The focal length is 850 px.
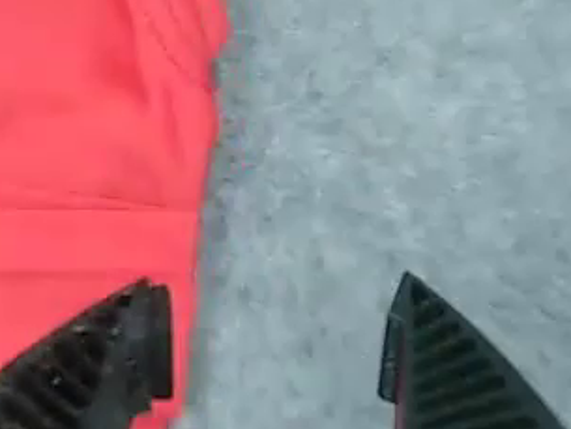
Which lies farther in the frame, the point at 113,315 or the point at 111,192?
the point at 111,192

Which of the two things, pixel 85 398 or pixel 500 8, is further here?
pixel 500 8

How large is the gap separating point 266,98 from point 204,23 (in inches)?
1.13

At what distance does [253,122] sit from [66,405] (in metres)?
0.159

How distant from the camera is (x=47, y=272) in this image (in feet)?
0.771

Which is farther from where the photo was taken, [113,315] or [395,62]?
[395,62]

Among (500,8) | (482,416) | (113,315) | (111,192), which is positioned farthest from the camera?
(500,8)

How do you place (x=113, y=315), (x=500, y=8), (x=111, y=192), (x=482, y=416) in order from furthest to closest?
(x=500, y=8), (x=111, y=192), (x=113, y=315), (x=482, y=416)

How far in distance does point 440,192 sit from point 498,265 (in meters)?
0.031

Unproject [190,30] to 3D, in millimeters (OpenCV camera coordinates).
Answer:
(-28, -54, 246)

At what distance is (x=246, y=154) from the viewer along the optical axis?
0.253m

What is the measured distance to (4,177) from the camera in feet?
0.756

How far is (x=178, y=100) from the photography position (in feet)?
0.805

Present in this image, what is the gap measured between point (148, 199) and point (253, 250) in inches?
1.39

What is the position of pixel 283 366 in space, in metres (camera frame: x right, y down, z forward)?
(-0.001, 0.046, 0.259)

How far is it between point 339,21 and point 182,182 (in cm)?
6.9

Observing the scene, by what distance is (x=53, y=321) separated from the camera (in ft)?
0.775

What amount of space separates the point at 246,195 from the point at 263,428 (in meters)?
0.070

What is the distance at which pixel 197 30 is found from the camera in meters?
0.247

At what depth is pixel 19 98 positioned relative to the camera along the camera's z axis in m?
0.231

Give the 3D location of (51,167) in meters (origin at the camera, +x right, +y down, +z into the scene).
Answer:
(-0.066, -0.013, 0.234)

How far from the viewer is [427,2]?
269mm

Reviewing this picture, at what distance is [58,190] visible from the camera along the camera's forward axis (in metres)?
0.235
